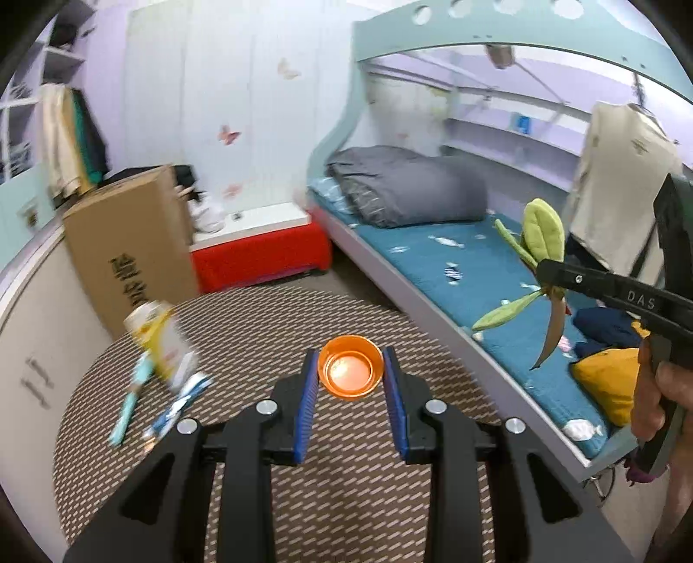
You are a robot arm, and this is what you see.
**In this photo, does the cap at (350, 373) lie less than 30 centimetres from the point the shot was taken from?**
Yes

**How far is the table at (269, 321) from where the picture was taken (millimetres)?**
354 millimetres

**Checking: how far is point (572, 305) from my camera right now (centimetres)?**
84.0 centimetres

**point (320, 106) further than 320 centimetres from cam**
No

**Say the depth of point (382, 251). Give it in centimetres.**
110.8 centimetres

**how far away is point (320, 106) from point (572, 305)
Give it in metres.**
1.714 metres

